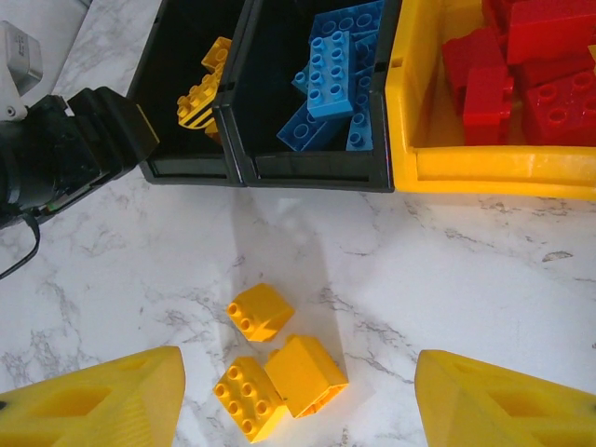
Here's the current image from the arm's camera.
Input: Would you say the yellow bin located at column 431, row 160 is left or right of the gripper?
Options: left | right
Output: right
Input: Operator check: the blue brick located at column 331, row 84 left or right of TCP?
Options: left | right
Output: right
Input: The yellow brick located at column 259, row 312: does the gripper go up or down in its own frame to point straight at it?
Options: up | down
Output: down
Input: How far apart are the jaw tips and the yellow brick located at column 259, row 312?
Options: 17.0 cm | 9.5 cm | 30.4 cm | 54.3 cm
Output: 17.0 cm
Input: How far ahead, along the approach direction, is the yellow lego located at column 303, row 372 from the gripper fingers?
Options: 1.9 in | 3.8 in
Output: 3.8 in
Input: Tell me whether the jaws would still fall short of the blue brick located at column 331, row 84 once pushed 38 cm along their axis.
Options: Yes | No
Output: No
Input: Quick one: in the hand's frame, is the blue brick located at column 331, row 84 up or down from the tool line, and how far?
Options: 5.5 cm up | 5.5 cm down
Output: 5.5 cm up
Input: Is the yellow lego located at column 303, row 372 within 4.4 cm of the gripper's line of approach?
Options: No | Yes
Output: No
